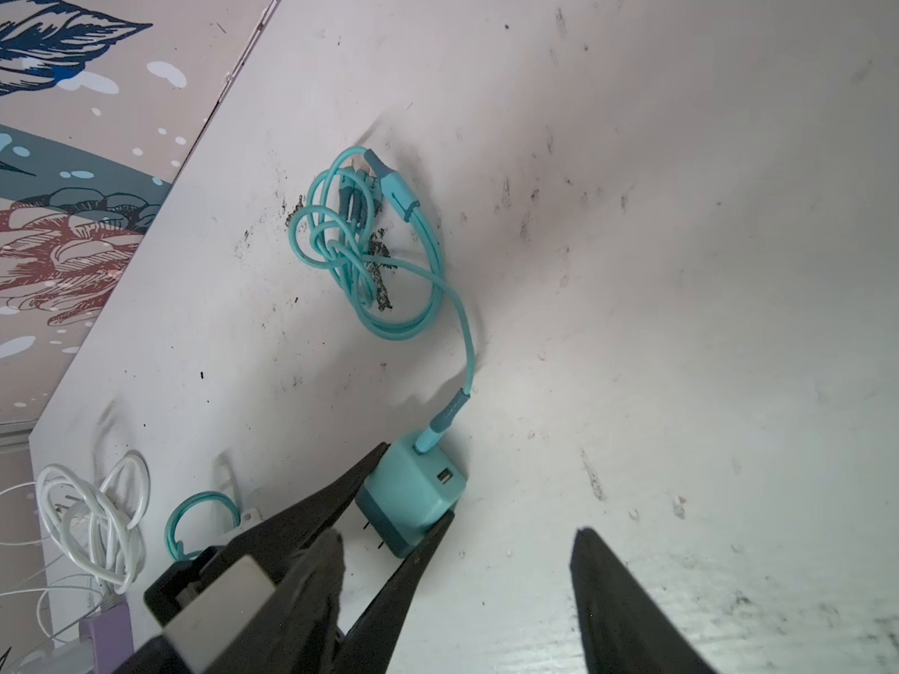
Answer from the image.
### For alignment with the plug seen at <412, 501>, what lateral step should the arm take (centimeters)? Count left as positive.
+2.1

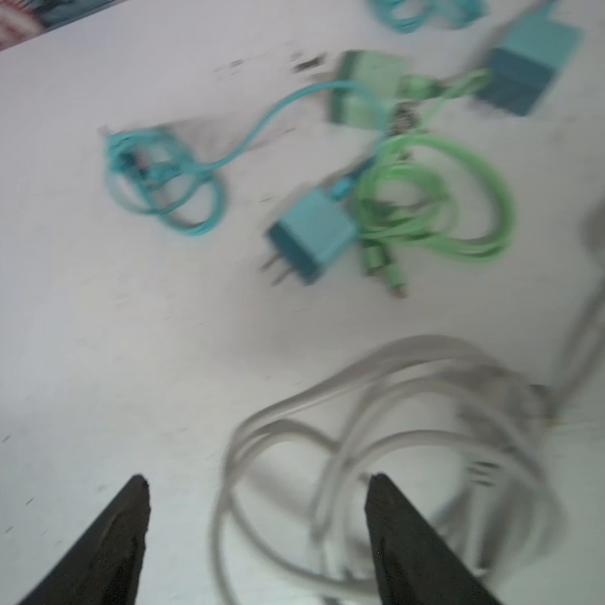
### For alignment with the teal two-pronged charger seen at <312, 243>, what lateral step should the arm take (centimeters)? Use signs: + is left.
-3.5

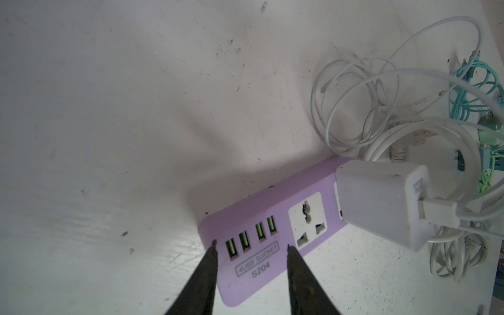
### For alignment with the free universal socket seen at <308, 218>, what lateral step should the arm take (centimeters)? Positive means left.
-4.8

